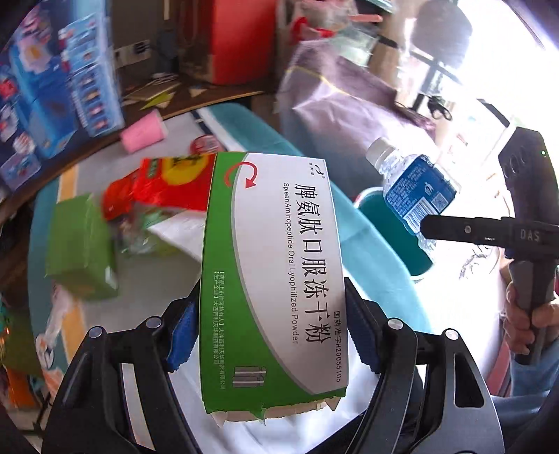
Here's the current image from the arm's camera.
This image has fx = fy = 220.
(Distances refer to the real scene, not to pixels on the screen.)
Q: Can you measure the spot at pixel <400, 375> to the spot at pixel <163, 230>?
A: Measured in 3D, the distance from the spot at pixel <400, 375> to the spot at pixel <163, 230> is 23.1 centimeters.
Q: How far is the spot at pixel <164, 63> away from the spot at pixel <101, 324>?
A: The actual distance between the spot at pixel <164, 63> and the spot at pixel <101, 324> is close to 89.1 centimeters.
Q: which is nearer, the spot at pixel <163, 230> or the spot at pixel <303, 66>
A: Checking the spot at pixel <163, 230> against the spot at pixel <303, 66>, the one with less depth is the spot at pixel <163, 230>.
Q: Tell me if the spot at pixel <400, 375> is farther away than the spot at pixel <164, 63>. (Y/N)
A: N
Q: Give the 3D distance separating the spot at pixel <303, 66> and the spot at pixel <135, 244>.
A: The 3D distance between the spot at pixel <303, 66> and the spot at pixel <135, 244> comes to 55.7 centimeters.
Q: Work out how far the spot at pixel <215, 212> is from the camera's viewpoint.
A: The estimated depth of the spot at pixel <215, 212> from the camera is 10.8 centimeters.
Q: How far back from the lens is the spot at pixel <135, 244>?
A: In this image, the depth of the spot at pixel <135, 244> is roughly 23.4 centimeters.
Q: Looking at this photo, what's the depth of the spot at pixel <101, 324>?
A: The spot at pixel <101, 324> sits 18.6 centimeters from the camera.
